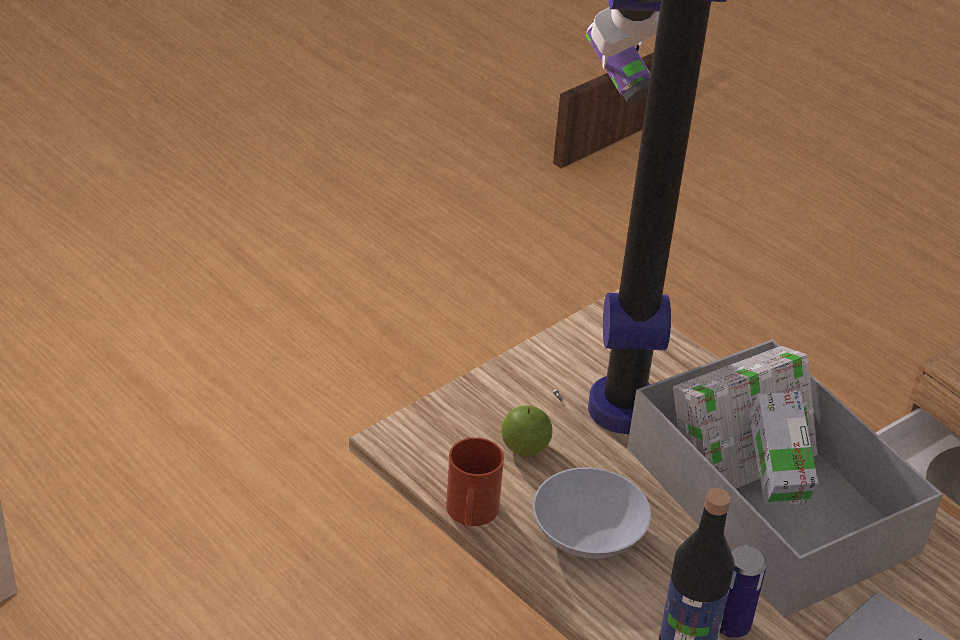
In this image, the depth of the mug seen at (474, 481) is roughly 226 centimetres.
Between the can seen at (743, 591) and the bottle seen at (700, 577), the distance is 14 centimetres.
The box seen at (783, 448) and the mug seen at (474, 481) are 44 centimetres apart.
